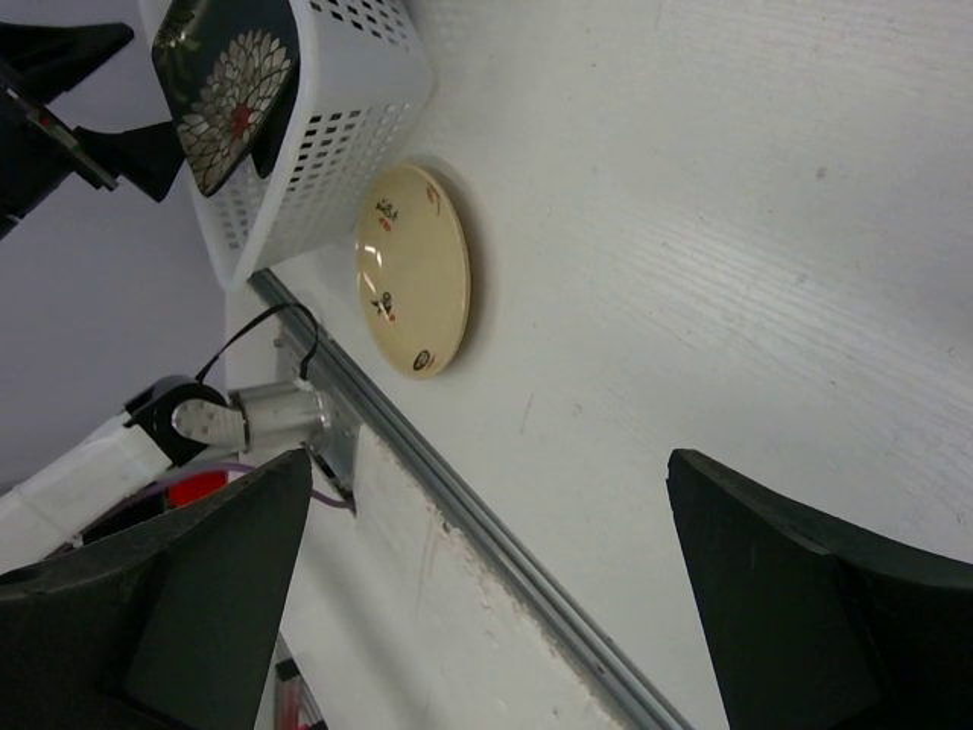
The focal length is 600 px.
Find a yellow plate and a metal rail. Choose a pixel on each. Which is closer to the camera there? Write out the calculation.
Yellow plate: at (414, 259), depth ≈ 43.5 cm
Metal rail: at (613, 672), depth ≈ 34.3 cm
Depths: 34.3 < 43.5
Closer to the camera: metal rail
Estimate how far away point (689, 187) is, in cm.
26.0
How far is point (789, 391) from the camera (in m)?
0.238
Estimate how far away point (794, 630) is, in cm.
8.7
